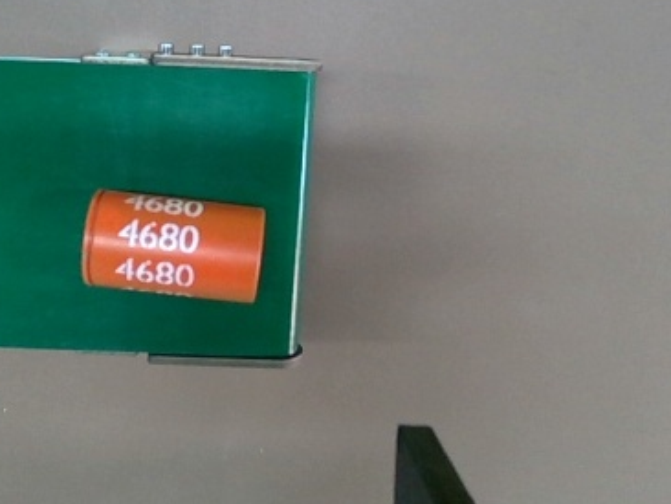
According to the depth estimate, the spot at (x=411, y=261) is 44.7 cm from the camera.
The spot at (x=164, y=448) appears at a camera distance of 46.9 cm.
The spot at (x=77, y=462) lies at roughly 46.4 cm from the camera.
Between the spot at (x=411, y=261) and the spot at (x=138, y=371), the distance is 18.5 cm.
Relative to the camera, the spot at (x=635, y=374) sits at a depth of 49.4 cm.
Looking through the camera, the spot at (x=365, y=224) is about 43.5 cm away.
